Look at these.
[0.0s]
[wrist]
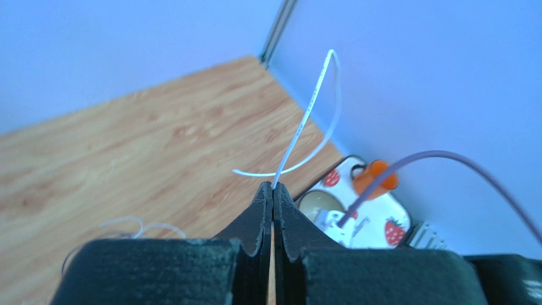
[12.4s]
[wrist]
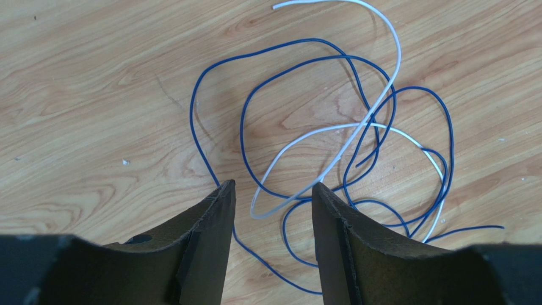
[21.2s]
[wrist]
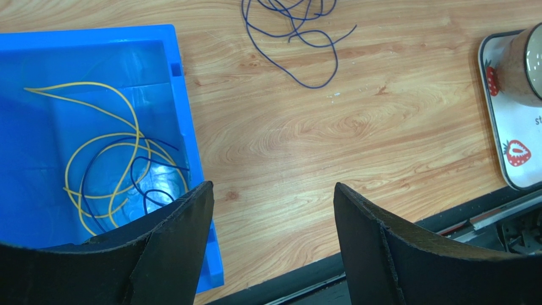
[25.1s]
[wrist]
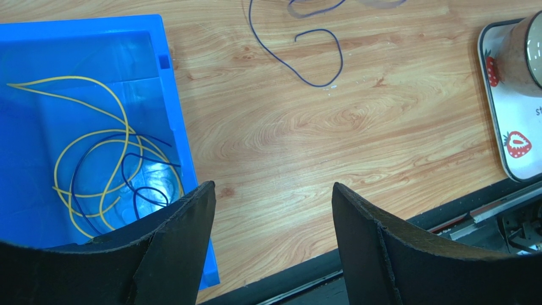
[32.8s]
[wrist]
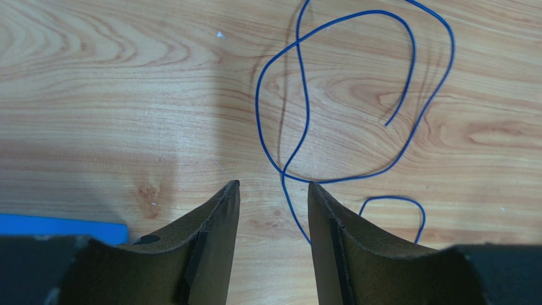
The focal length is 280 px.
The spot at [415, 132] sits 0.20 m from the camera.
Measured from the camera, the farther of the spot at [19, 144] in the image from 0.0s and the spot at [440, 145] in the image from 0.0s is the spot at [440, 145] in the image from 0.0s.
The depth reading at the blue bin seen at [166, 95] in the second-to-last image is 0.21 m.
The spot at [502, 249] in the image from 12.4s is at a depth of 0.03 m.
